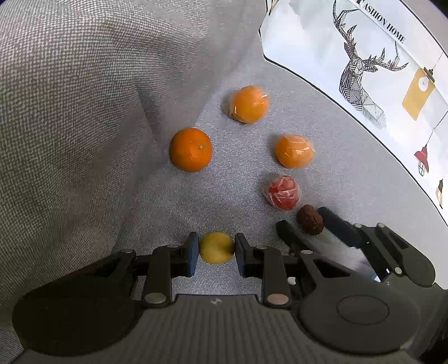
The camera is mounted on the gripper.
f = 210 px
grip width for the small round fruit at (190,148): 1.4 inches
